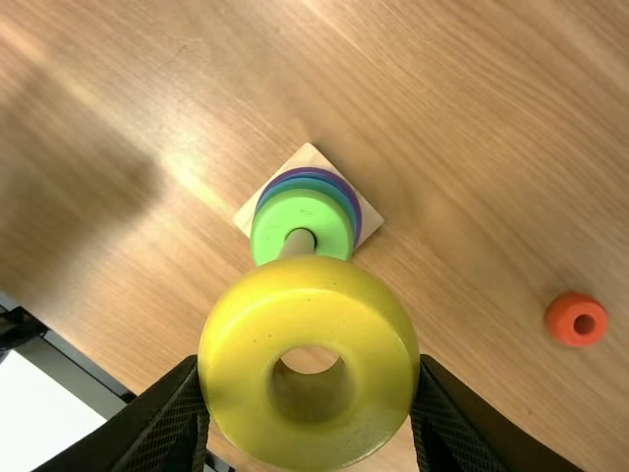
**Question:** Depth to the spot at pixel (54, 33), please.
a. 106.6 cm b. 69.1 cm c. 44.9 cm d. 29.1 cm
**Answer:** d

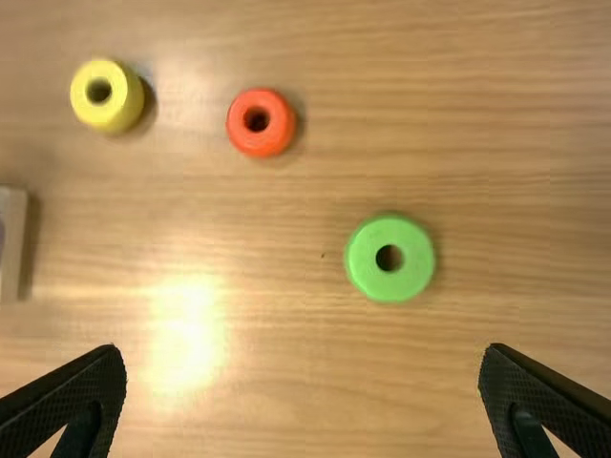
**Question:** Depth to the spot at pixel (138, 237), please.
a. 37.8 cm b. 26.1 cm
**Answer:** b

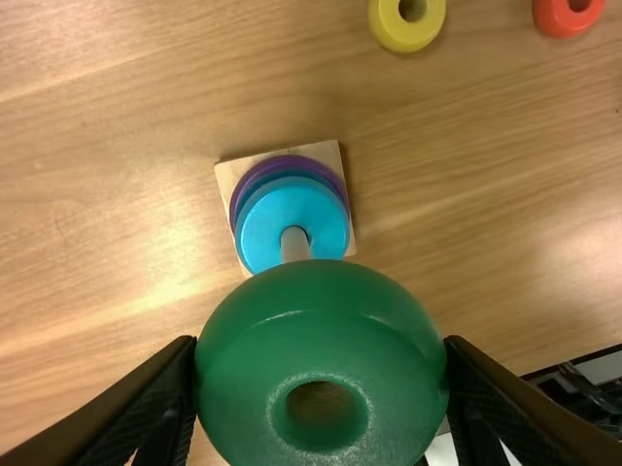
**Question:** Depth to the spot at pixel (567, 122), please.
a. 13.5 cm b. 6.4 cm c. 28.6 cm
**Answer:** c

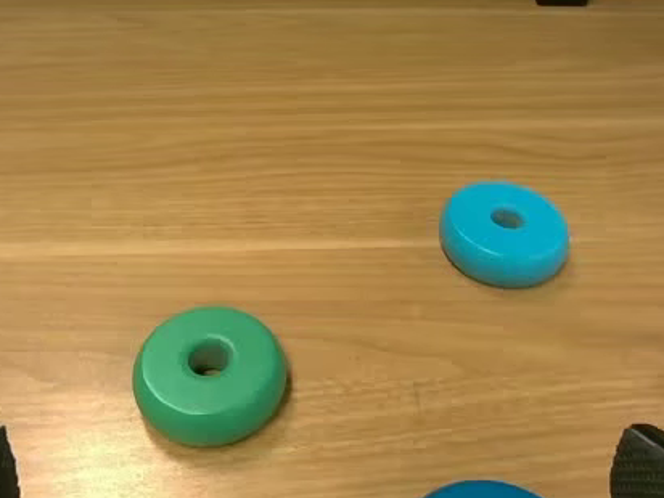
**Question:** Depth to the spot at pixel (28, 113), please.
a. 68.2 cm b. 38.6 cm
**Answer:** b

